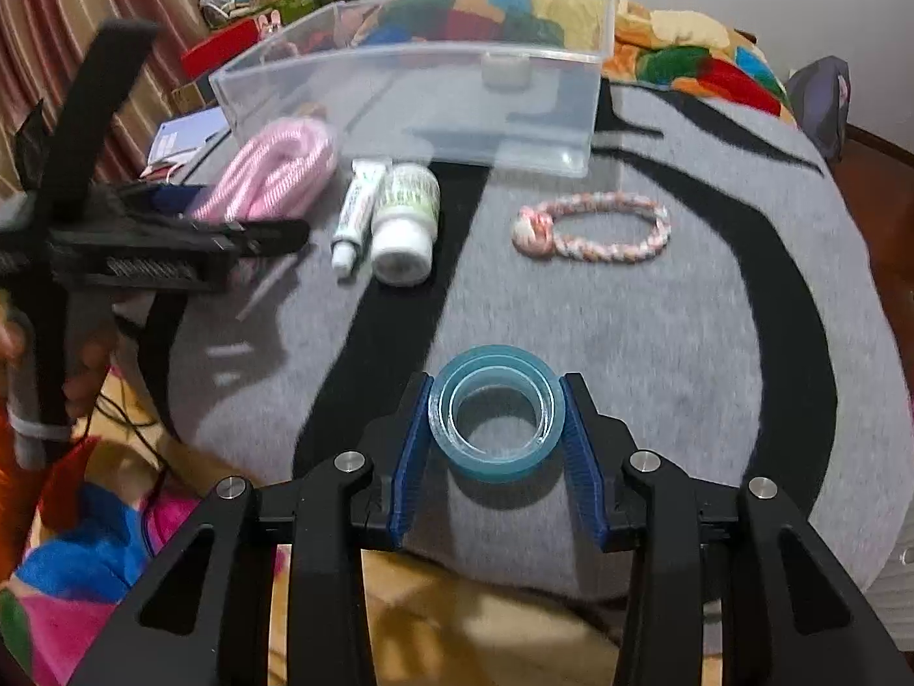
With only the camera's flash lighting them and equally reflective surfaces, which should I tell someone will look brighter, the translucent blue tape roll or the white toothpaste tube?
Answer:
The translucent blue tape roll
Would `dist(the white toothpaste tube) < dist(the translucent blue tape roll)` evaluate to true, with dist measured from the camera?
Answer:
No
